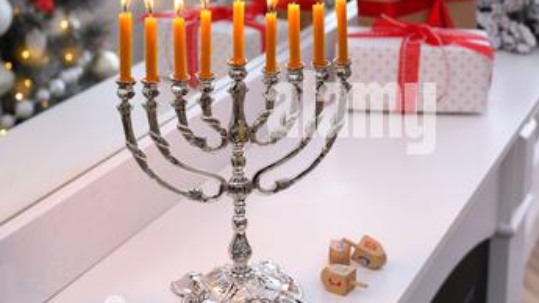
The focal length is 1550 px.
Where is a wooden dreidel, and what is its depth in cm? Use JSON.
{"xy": [341, 280], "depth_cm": 153.8}
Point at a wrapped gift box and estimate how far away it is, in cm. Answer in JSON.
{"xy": [419, 69], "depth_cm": 204.8}
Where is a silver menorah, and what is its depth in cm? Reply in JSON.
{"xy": [239, 277], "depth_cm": 153.4}
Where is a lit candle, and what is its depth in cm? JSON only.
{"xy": [150, 30], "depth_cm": 142.7}
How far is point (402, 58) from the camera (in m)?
2.044
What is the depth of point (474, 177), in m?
1.815
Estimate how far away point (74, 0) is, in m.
2.043
